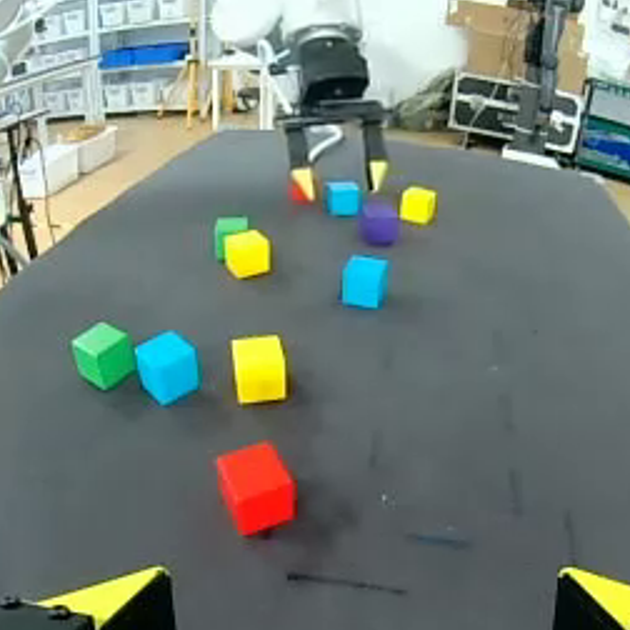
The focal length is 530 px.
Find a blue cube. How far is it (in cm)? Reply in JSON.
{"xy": [171, 371], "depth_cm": 30.9}
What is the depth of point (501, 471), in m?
0.306
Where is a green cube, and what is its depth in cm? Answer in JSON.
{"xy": [103, 353], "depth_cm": 30.9}
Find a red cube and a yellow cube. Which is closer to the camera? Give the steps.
Red cube: at (253, 478), depth ~ 24.7 cm
Yellow cube: at (258, 358), depth ~ 31.7 cm
Comparison: 24.7 < 31.7
Closer: red cube
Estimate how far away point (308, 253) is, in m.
0.491
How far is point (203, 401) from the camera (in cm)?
32.6
